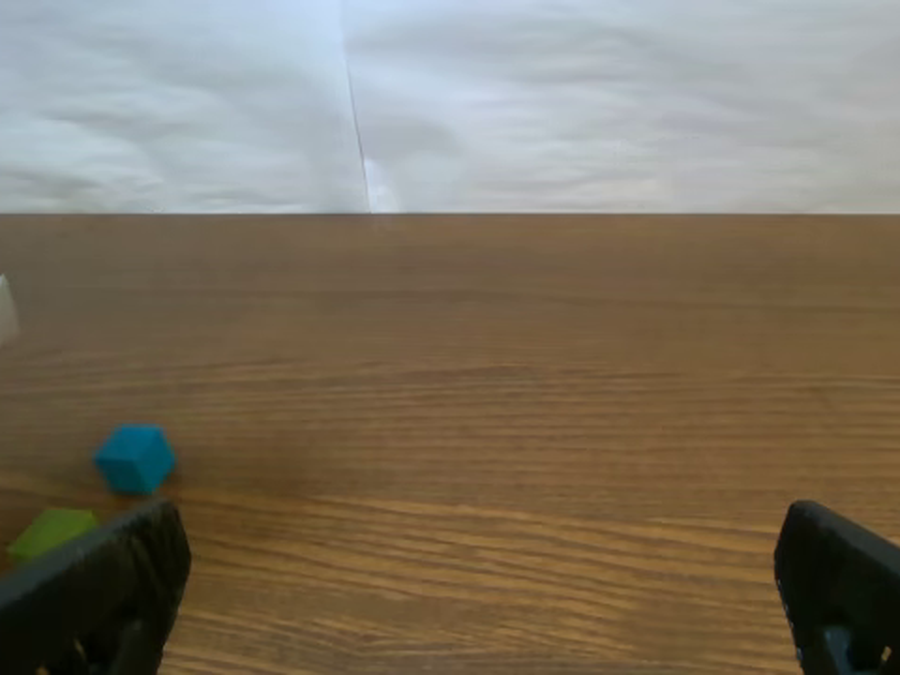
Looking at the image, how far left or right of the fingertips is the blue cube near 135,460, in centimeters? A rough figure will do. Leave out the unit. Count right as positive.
-19
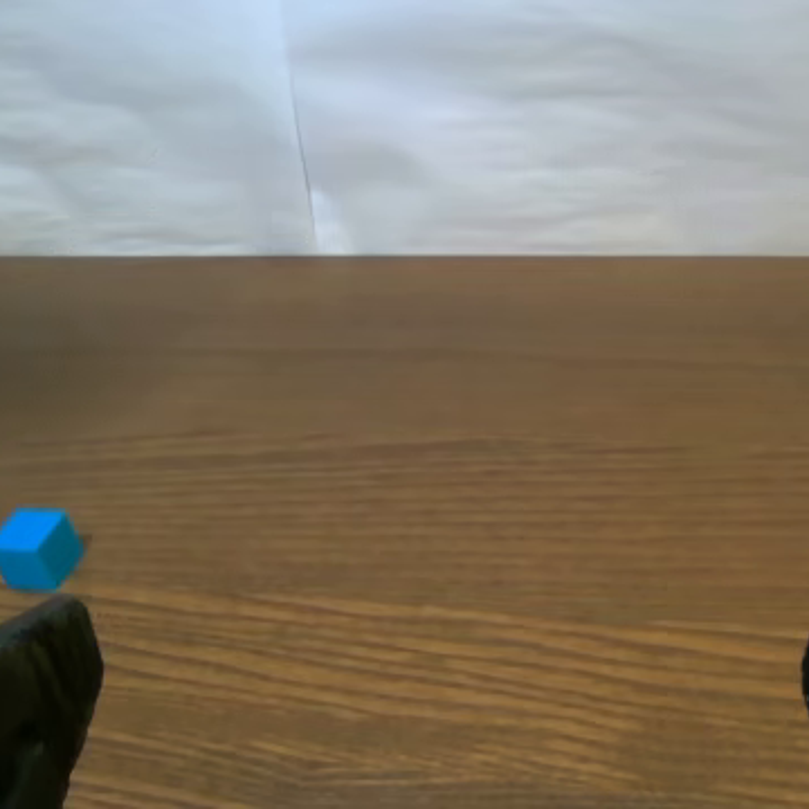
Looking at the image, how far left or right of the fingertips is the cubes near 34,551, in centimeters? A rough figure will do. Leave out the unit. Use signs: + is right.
-19
